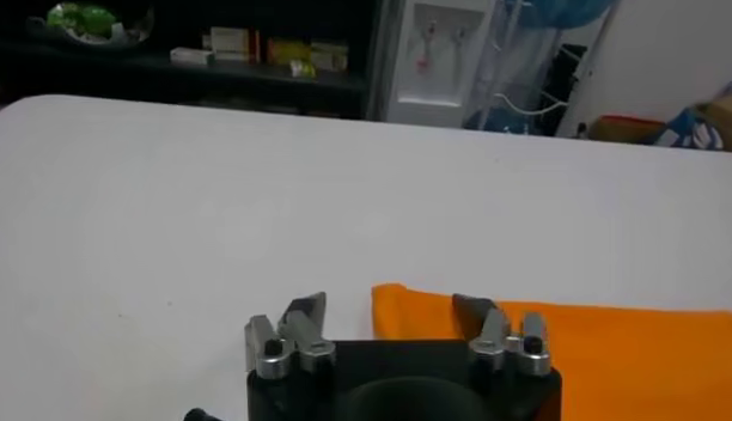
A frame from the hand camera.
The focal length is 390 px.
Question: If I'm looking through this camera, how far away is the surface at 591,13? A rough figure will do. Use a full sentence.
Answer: The surface at 591,13 lies at roughly 1244 mm from the camera.

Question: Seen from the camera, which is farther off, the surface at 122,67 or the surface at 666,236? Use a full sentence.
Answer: Measured from the camera, the farther of the surface at 122,67 and the surface at 666,236 is the surface at 122,67.

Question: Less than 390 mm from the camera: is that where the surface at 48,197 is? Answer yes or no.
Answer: yes

